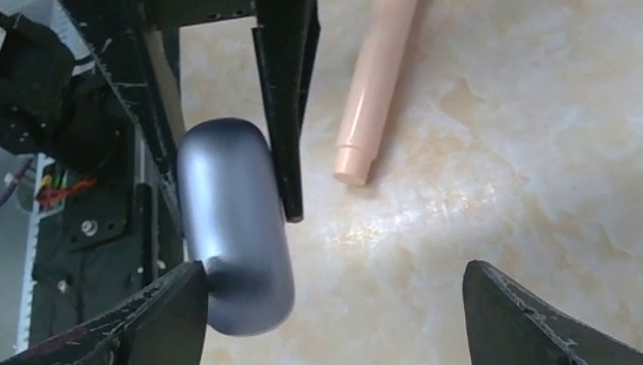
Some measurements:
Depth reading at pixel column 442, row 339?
about 37.3 centimetres
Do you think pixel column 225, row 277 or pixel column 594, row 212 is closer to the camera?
pixel column 225, row 277
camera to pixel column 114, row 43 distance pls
about 16.2 centimetres
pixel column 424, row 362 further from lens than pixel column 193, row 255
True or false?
true
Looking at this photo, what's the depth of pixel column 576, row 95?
about 40.2 centimetres
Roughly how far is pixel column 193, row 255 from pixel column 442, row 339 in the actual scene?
about 25.3 centimetres
